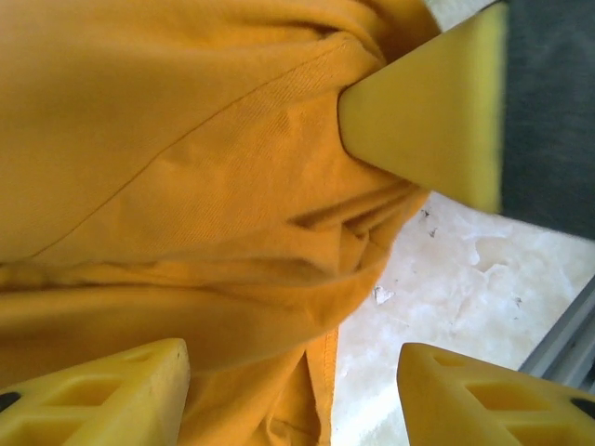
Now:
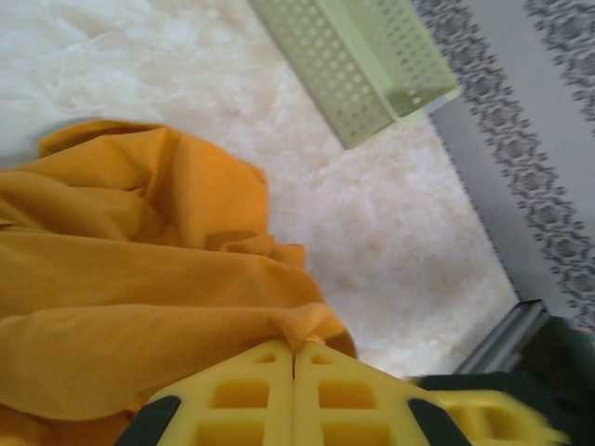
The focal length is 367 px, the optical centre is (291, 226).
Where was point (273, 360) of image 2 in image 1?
on the gripper
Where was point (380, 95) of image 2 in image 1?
out of view
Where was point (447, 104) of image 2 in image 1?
out of view
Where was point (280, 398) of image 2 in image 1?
on the gripper
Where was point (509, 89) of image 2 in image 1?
out of view
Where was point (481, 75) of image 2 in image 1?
out of view
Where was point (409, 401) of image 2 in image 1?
on the gripper
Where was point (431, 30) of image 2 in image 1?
out of view
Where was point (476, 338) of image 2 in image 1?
out of view
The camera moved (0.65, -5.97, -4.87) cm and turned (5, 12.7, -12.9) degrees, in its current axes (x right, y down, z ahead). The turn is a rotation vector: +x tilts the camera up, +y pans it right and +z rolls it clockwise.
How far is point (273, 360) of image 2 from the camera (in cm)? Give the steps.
Same point in image 1: it moves with the camera, so can't triangulate
Depth ≈ 8.1 cm
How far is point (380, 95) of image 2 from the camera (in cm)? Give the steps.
Same point in image 1: out of view, so can't triangulate
Depth ≈ 39.1 cm
